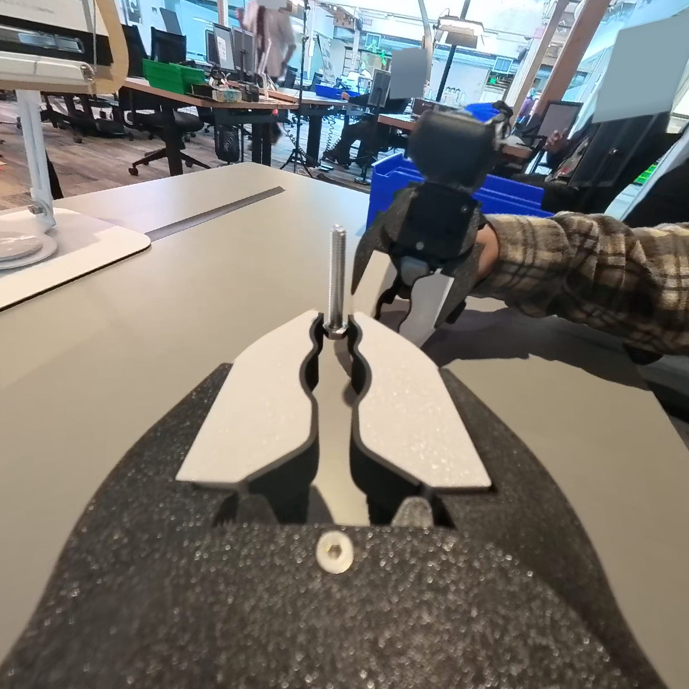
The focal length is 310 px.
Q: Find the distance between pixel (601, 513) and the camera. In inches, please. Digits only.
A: 8.3
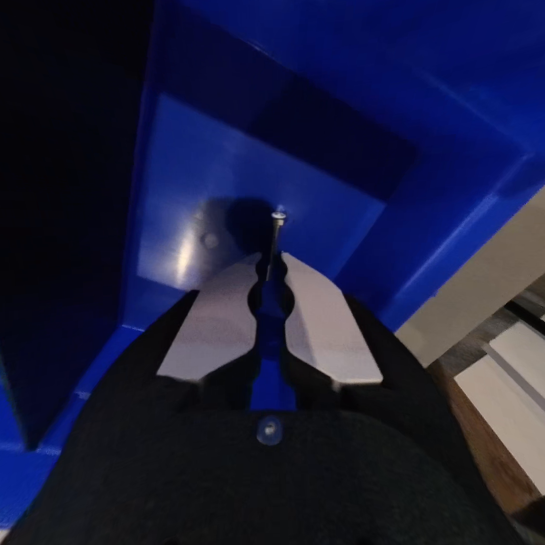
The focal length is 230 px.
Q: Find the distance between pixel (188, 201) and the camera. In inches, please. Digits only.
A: 4.9
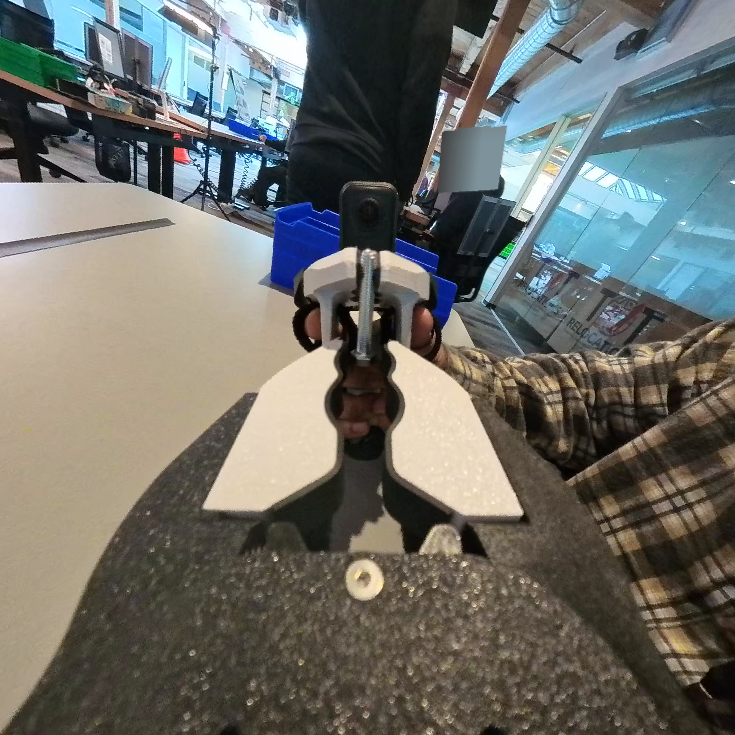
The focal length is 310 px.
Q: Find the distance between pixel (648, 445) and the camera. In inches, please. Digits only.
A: 11.3
